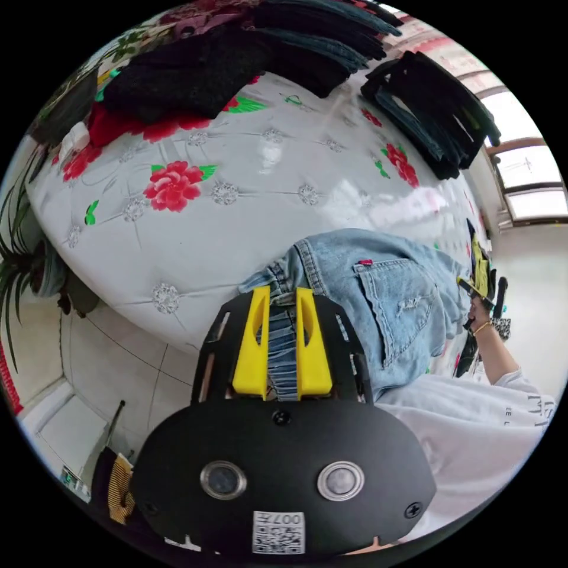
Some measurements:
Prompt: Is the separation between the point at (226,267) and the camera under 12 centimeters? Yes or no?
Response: no

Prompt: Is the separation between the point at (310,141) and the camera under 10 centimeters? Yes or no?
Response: no

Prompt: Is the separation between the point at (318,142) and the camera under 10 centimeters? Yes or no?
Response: no

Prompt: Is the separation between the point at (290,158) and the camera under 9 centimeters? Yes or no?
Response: no

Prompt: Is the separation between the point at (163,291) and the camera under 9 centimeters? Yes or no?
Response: no

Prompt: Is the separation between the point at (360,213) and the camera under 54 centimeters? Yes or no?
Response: yes

